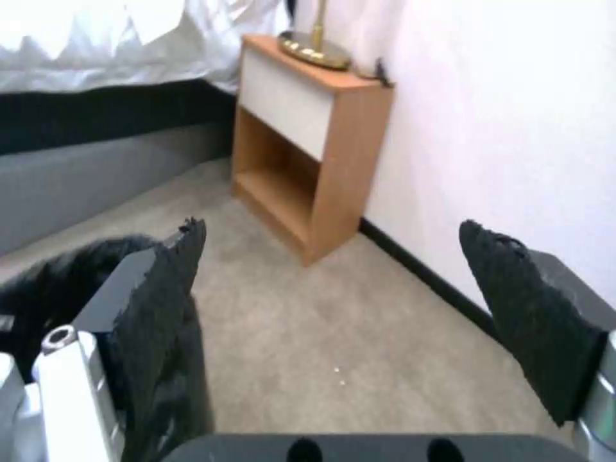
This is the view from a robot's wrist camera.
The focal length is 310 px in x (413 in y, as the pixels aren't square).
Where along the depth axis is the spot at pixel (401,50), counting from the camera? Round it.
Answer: That's 100 centimetres.
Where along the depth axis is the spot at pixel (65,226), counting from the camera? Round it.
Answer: That's 86 centimetres.
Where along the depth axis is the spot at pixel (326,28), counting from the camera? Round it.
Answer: That's 117 centimetres.
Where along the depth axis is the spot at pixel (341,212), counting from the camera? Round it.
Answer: That's 105 centimetres.
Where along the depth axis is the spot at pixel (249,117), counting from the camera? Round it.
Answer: That's 109 centimetres.
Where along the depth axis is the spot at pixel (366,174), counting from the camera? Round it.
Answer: That's 108 centimetres.
